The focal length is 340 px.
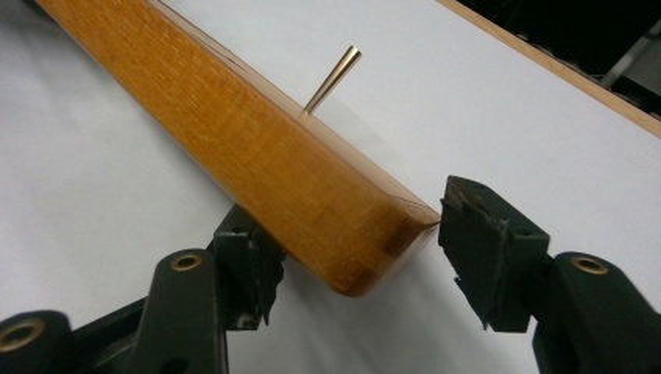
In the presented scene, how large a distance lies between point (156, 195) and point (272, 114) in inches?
4.48

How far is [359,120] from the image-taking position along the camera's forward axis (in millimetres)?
224

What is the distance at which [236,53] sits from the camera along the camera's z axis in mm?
246

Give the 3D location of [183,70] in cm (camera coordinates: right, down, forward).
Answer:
(-3.5, -2.8, 8.2)

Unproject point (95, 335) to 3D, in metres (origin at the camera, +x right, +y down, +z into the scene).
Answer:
(-0.043, 0.027, 0.061)

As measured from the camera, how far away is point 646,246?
0.197 metres

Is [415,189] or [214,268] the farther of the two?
[415,189]

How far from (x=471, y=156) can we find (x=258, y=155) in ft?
0.602

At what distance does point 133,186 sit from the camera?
16.1cm

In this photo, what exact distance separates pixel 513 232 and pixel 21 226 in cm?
18.0

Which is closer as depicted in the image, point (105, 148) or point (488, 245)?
point (488, 245)

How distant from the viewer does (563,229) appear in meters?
0.194

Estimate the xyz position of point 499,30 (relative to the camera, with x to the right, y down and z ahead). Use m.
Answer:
(0.199, -0.184, 0.393)

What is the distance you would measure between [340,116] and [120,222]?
0.139 m

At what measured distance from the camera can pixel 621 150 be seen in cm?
25.6

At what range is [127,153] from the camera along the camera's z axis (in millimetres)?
172

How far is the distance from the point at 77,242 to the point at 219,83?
0.364ft

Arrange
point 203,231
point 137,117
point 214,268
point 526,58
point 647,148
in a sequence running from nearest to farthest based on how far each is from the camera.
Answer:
1. point 214,268
2. point 203,231
3. point 137,117
4. point 647,148
5. point 526,58

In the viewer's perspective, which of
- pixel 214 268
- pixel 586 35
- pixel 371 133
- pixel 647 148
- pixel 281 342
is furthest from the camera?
pixel 586 35

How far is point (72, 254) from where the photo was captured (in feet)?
0.447

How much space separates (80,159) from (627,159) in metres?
0.354

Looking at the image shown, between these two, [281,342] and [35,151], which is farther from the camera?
[35,151]

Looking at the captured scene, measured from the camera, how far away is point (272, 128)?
72mm
